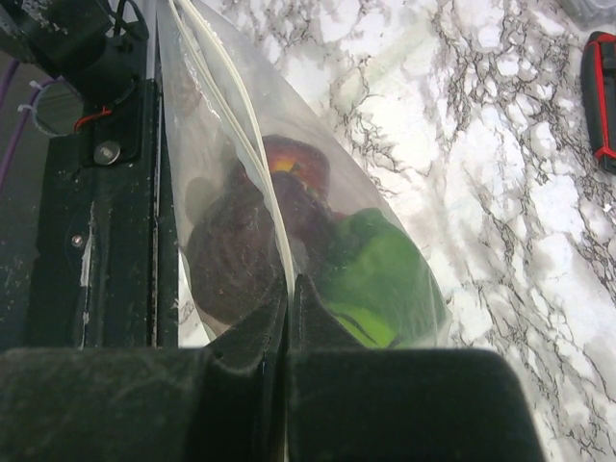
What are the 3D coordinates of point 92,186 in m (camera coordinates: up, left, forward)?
(0.051, 0.235, 0.405)

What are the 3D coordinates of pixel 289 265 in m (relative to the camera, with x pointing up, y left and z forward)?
(-0.011, 0.008, 0.133)

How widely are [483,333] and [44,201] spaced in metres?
0.46

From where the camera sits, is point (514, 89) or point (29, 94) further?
point (29, 94)

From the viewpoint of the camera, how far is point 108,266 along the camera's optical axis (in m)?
0.37

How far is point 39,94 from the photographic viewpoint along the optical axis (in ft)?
1.49

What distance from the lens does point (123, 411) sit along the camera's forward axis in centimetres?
3.1

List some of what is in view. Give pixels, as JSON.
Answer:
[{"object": "zipper", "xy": [235, 126]}]

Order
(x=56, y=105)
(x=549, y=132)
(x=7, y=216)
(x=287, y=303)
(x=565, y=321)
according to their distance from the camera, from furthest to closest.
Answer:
(x=56, y=105)
(x=7, y=216)
(x=549, y=132)
(x=565, y=321)
(x=287, y=303)

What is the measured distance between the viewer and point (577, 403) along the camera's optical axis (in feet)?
0.94

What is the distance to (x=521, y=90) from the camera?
0.38 meters

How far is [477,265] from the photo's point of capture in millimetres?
331

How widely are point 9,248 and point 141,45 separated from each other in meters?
0.28

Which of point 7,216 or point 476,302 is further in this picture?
point 7,216

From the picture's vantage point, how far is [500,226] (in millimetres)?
339

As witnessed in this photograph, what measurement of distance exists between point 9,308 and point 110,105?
23.7cm

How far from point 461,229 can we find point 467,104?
0.14m

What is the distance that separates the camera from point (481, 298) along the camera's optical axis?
321 millimetres
